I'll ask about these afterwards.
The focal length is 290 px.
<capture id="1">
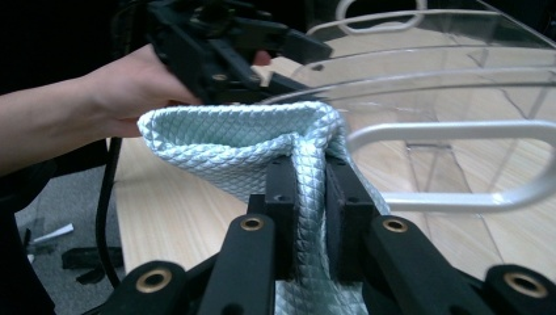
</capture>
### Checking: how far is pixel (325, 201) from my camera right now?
roughly 9.3 cm

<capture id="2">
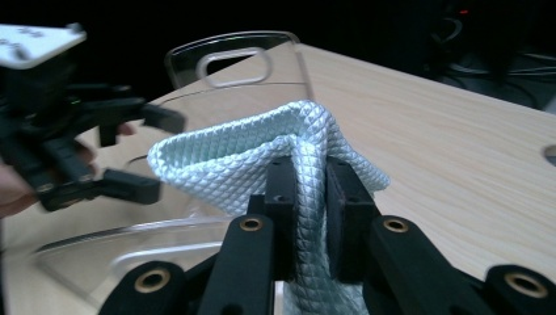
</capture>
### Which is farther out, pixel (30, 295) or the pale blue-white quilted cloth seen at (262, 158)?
pixel (30, 295)

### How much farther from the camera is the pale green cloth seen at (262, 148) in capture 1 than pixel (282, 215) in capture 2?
3.4 cm

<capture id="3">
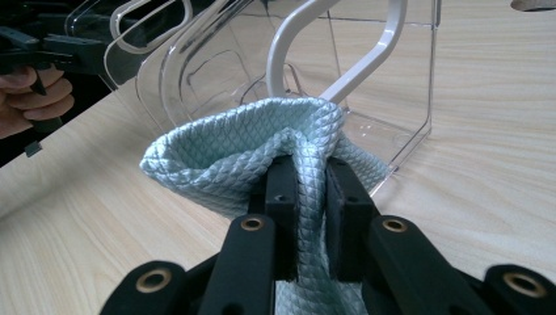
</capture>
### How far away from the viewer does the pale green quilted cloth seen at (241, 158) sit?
roughly 9.7 cm

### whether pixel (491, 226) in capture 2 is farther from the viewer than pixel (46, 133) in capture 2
yes

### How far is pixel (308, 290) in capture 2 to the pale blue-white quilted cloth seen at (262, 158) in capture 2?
roughly 4.7 cm

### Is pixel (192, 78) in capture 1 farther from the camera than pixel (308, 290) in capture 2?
yes

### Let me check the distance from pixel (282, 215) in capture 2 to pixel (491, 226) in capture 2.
roughly 27.9 cm

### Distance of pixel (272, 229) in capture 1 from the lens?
roughly 6.8 cm

